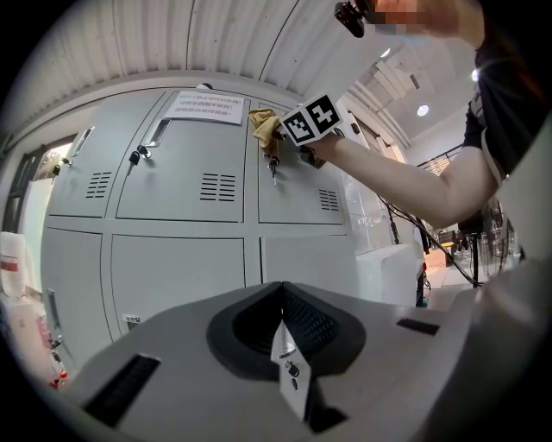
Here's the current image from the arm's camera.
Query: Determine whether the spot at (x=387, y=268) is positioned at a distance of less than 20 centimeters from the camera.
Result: No.
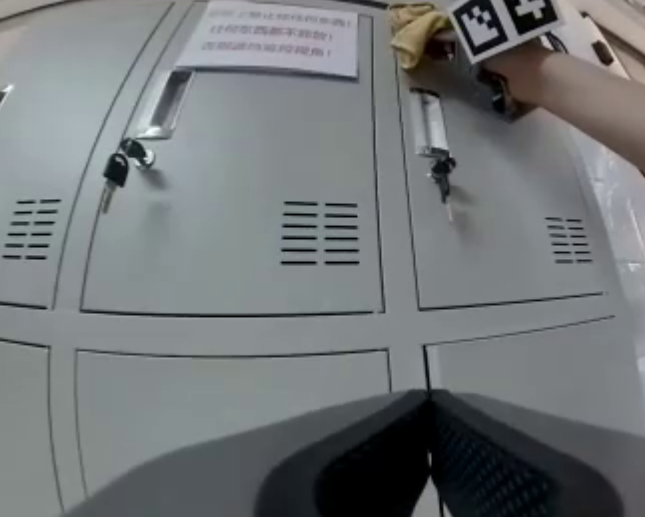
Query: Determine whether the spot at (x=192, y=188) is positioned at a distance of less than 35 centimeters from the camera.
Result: Yes.
